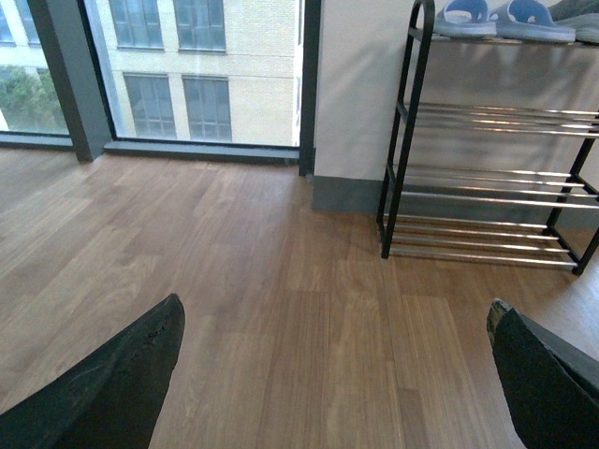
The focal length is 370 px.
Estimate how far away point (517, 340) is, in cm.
8.4
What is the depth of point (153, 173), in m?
1.325
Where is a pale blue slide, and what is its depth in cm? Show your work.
Pixel: (462, 18)
Edges: (435, 18), (488, 18)
Size in the image = 488 - 435 = 53 px
Real size: about 9.6 cm
Depth = focal length * real size / size in the image = 370 * 9.6 / 53 = 67.0 cm
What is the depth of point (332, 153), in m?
1.110
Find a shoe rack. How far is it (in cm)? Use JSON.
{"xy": [474, 240], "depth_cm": 102.7}
